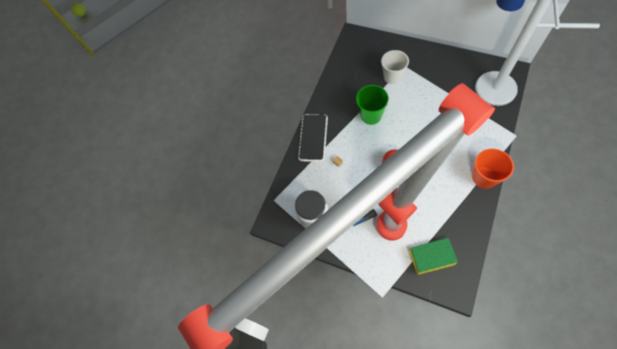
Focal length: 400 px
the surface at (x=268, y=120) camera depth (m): 2.17
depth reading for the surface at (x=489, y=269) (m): 1.74
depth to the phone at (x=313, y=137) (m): 1.16
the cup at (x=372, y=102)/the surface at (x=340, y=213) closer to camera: surface at (x=340, y=213)
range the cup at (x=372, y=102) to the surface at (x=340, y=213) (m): 0.63
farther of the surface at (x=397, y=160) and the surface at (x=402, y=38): surface at (x=402, y=38)
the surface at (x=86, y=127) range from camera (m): 2.28
